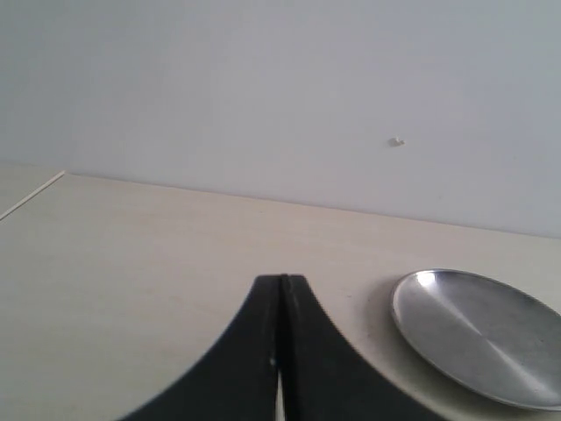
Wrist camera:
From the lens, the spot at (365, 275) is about 53.9cm away.
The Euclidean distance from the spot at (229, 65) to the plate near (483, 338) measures 47.3cm.
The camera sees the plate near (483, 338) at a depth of 45.6cm.
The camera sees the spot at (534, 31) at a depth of 58.3cm.
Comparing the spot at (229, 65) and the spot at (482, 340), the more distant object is the spot at (229, 65).
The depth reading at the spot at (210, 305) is 45.4cm.
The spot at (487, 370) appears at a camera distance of 41.4cm.
